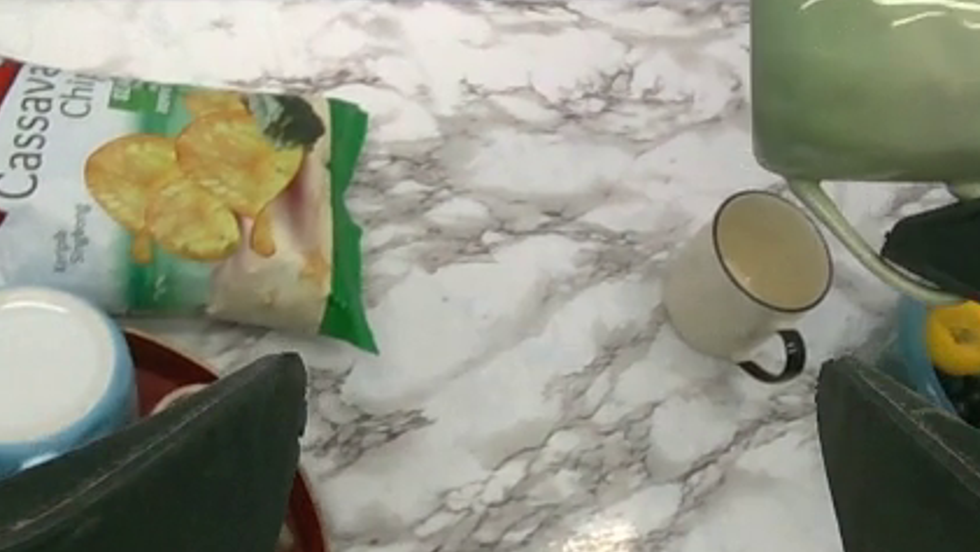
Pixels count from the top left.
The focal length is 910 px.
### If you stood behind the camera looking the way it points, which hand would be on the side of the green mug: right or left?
right

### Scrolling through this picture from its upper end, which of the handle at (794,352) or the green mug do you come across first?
the green mug

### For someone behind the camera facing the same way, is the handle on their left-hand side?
no

